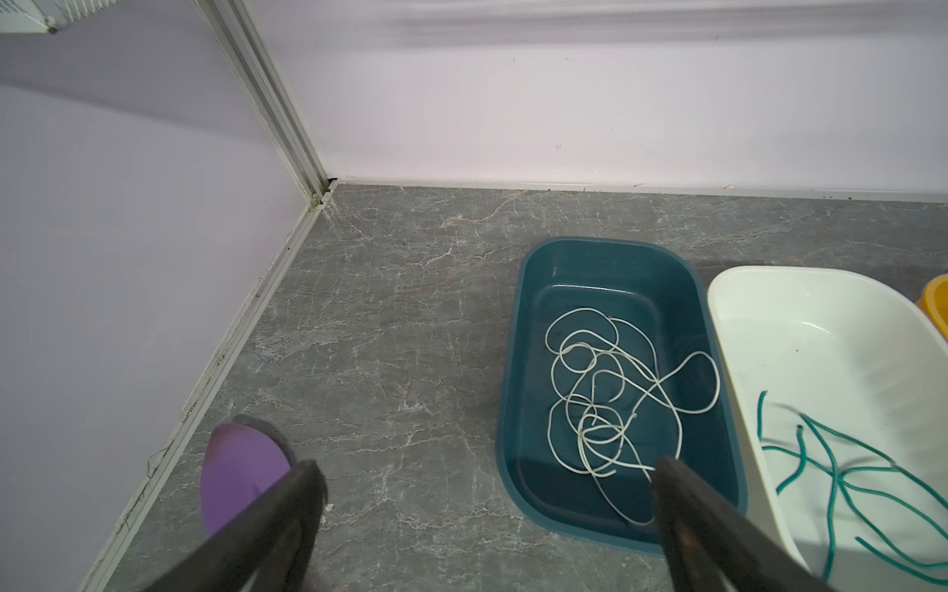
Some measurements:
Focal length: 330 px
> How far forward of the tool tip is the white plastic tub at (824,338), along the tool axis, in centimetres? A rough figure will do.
The white plastic tub at (824,338) is 21 cm ahead.
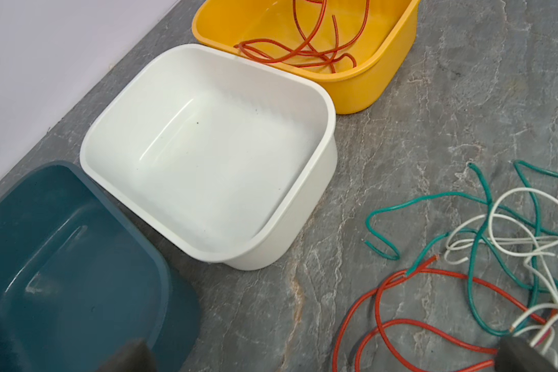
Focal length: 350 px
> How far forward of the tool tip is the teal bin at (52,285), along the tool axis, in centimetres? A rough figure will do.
The teal bin at (52,285) is 20 cm ahead.
